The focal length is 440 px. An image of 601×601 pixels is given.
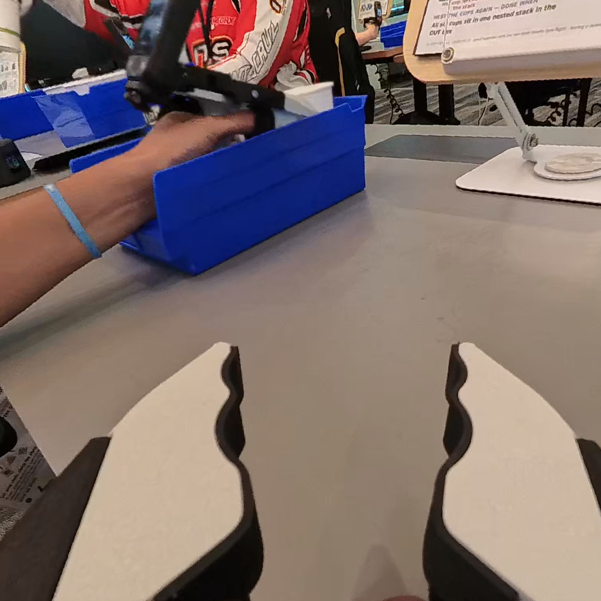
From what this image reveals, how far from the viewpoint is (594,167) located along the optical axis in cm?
47.3

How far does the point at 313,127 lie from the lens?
0.516 metres

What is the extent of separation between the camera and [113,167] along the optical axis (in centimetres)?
44.1

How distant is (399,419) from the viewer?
0.238m

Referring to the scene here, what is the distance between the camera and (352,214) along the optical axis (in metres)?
0.536

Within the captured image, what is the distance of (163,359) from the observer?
349 millimetres

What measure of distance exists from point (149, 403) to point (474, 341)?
0.236m

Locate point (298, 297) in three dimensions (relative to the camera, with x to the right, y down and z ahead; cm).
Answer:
(0.0, 0.2, 39.1)

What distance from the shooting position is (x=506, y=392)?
96 mm

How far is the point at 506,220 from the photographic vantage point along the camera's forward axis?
434 millimetres

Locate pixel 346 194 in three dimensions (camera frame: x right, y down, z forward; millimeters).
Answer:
(62, -125, 587)

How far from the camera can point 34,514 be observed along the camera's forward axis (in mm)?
73

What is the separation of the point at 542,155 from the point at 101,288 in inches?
20.84

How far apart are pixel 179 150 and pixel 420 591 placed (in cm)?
42.7

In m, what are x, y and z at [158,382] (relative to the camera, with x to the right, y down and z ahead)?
(-0.100, 0.063, 0.323)
